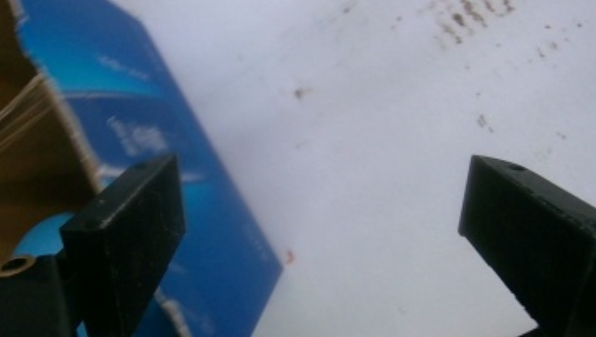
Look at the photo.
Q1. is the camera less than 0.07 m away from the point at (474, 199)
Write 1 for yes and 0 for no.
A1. 0

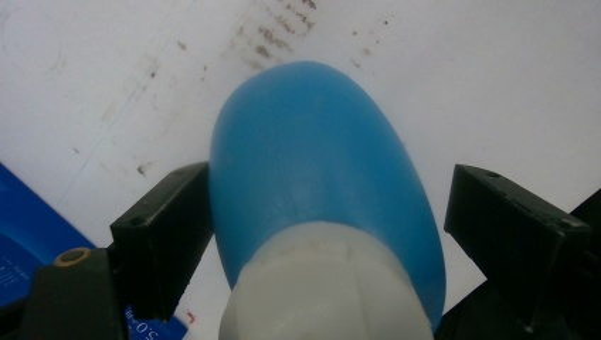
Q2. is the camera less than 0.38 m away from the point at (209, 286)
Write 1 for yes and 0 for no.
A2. 1

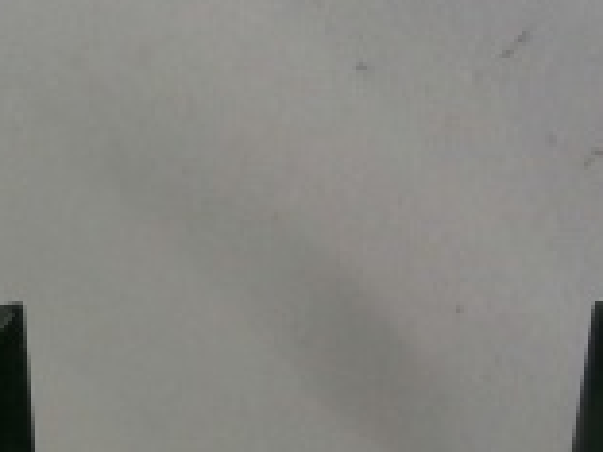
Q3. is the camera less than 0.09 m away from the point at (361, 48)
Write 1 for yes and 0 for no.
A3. 0

